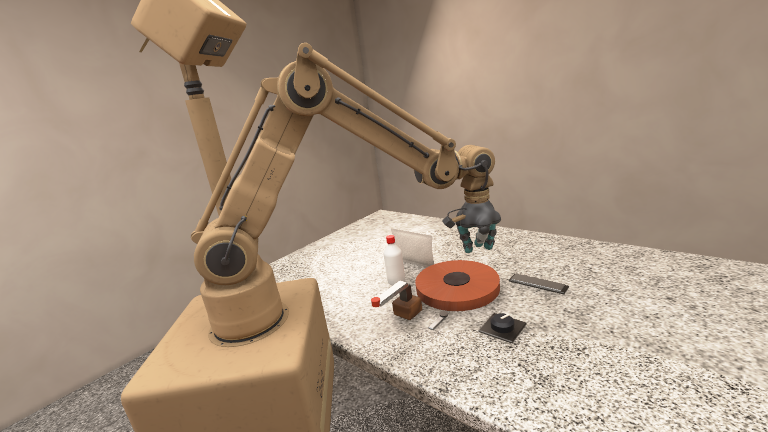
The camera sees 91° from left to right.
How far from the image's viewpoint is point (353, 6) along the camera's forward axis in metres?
3.398

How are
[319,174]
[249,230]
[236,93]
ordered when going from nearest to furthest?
[249,230] → [236,93] → [319,174]

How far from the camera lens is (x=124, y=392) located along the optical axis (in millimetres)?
688

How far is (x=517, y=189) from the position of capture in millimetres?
2977

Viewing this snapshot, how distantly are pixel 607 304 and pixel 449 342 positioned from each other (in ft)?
1.581

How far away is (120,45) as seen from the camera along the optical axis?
2.149 m

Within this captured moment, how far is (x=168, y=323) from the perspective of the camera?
2.520 metres

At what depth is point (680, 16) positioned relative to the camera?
204.8 cm

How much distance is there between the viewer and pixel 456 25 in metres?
2.859

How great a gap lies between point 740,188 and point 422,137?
215.0 cm

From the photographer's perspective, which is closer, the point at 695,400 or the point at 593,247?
the point at 695,400

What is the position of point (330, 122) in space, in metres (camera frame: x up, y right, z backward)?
(0.824, -0.471, -3.355)

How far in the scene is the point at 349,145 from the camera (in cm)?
355.8

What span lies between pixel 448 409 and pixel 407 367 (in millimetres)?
147

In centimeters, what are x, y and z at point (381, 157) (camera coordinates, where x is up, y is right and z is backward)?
(58.3, -2.5, -379.6)

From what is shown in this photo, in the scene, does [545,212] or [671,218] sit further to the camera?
[545,212]

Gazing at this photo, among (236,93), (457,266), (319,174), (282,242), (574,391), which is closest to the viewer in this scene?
(574,391)

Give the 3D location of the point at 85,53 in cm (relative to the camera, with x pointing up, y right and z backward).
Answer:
(87.0, -159.7, -203.7)

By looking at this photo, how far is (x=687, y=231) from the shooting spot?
234.9cm

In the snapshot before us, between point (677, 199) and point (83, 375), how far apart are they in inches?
144.77

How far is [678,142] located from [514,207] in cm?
112.2

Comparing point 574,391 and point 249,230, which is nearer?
point 249,230

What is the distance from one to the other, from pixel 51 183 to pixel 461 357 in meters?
2.255
